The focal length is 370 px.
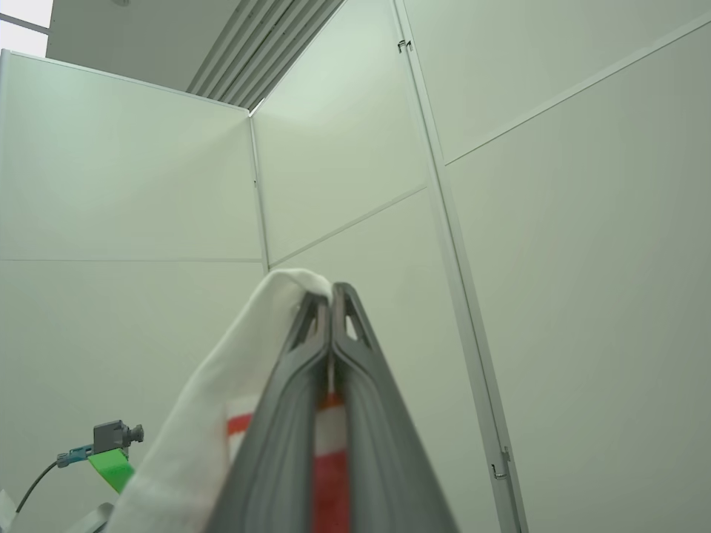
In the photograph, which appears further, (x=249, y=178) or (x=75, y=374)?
(x=249, y=178)

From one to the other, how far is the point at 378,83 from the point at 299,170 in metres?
0.425

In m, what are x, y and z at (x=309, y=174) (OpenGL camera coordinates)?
(-0.164, 0.331, -1.307)

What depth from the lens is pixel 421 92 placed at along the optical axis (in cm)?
98.6

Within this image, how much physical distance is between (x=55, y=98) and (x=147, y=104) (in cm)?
30.1

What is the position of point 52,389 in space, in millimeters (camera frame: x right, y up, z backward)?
(-740, -302, -817)

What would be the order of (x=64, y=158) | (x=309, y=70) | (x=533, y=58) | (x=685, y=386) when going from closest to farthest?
(x=685, y=386) < (x=533, y=58) < (x=64, y=158) < (x=309, y=70)

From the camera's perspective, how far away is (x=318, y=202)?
1280 millimetres

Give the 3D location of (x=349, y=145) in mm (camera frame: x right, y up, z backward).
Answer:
(-18, 384, -1164)

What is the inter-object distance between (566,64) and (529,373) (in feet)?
2.095

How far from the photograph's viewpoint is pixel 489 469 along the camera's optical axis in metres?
0.879

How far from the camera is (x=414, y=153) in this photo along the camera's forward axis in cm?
100.2

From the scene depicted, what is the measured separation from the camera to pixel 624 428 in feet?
2.307

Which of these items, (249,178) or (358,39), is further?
(249,178)

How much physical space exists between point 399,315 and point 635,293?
1.726 ft

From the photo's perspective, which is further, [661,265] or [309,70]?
[309,70]

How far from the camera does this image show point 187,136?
133.2 cm

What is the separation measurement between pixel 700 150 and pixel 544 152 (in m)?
0.241

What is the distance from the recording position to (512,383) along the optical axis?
845 mm

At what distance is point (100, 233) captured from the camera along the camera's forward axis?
109.1cm

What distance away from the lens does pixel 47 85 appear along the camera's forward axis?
3.060ft

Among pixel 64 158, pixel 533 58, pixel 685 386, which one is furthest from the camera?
pixel 64 158

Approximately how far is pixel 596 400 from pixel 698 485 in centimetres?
18.5
